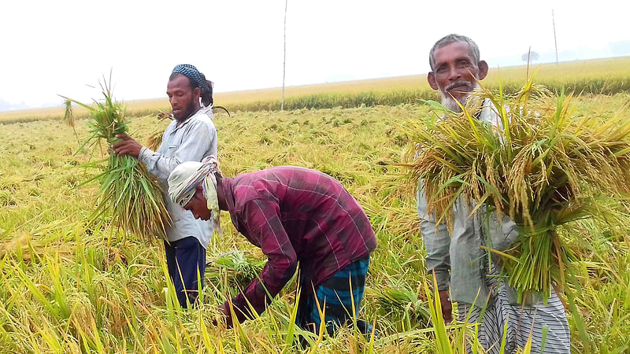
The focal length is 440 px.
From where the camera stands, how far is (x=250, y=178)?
1728 mm

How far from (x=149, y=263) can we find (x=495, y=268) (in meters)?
2.39

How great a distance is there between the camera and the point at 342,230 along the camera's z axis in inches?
72.7

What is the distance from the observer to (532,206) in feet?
3.85

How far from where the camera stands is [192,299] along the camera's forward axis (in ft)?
7.92

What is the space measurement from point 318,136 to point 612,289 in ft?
22.3

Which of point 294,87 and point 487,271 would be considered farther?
point 294,87

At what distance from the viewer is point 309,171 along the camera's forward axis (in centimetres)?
188

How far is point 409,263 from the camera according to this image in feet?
9.56

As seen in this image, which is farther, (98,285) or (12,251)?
(12,251)

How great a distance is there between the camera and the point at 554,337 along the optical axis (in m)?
1.40

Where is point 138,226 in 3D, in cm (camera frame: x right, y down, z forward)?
(-94, 26, 237)

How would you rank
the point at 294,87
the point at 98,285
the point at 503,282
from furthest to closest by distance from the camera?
the point at 294,87 > the point at 98,285 > the point at 503,282

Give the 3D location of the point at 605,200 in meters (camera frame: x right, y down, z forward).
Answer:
(0.75, 0.06, 1.14)

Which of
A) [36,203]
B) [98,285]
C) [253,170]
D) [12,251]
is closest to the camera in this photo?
[98,285]

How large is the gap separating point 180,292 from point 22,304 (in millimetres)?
693

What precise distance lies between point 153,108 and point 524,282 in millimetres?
38304

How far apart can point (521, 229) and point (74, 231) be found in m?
3.24

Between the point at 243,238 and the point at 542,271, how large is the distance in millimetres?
2775

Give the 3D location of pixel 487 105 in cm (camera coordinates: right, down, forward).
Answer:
(53, -22, 136)

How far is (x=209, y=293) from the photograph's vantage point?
7.12 feet

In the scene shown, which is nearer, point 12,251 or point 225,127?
point 12,251

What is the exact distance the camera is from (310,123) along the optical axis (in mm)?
10680
